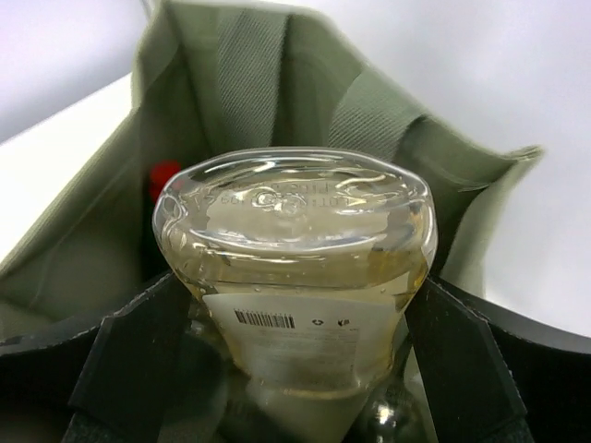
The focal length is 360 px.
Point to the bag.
(231, 83)
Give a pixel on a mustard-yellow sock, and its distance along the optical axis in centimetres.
I don't see the mustard-yellow sock anywhere in the frame.
